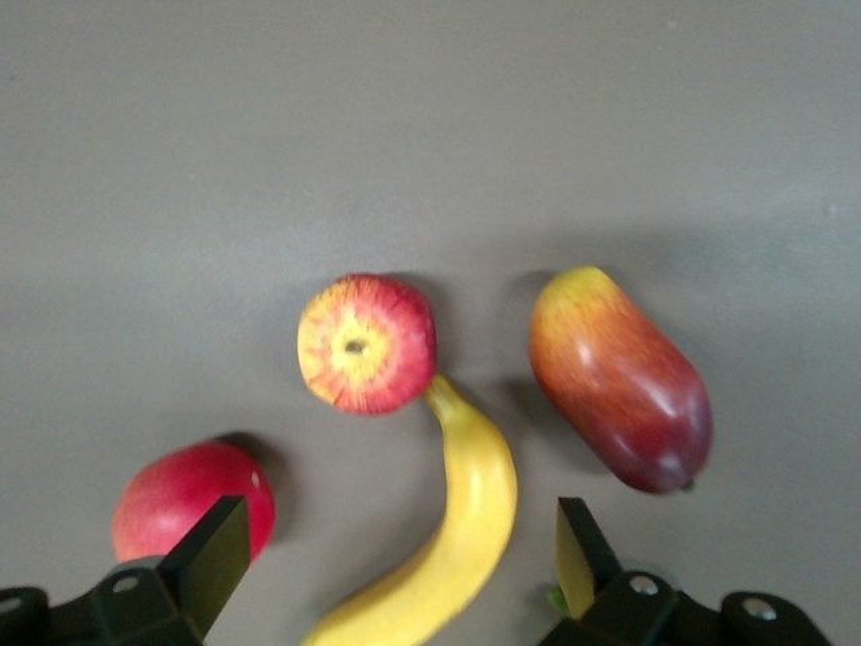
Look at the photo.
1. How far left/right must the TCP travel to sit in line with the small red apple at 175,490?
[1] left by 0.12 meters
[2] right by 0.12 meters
[1]
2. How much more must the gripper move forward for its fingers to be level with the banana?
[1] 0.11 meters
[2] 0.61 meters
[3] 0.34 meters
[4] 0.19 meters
[1]
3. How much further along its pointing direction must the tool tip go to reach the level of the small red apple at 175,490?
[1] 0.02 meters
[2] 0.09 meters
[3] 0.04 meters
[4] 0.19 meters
[2]
